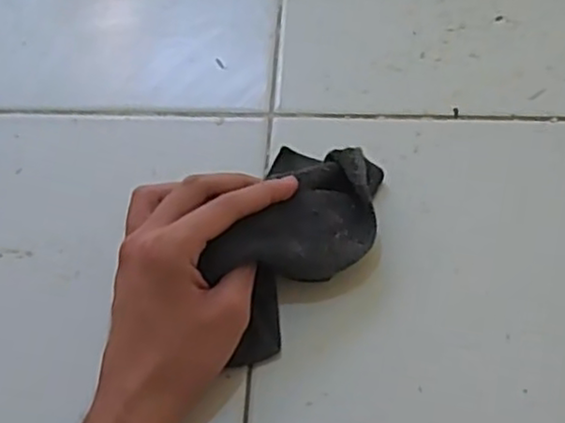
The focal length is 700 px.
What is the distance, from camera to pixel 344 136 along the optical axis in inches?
19.33

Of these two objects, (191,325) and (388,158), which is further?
(388,158)

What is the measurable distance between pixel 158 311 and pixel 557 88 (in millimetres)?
331

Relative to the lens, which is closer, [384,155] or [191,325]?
[191,325]

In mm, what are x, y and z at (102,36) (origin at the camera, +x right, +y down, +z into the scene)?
(-144, -141, 563)

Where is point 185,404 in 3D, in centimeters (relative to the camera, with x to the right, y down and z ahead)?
(-5.1, 10.2, 36.8)

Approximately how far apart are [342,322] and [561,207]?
0.17m

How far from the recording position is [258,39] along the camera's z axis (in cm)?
54.5

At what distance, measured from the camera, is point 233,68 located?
1.740 ft

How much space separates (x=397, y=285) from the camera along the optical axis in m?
0.43

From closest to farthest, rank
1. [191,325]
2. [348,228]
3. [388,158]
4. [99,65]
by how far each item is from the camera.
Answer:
[191,325]
[348,228]
[388,158]
[99,65]

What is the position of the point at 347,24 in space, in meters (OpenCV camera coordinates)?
(0.051, -0.147, 0.547)

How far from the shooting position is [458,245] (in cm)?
43.9

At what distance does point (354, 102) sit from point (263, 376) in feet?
0.70

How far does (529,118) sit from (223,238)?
24.9cm

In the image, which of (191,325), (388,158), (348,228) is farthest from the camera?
(388,158)

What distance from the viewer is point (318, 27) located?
547 millimetres

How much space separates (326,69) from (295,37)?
4.1cm

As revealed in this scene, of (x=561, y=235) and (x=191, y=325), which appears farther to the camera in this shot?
(x=561, y=235)

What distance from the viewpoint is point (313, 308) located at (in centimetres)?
42.7

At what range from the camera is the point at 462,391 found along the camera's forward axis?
39.5 centimetres

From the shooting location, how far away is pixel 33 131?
1.670ft

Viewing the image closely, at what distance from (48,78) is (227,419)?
309mm
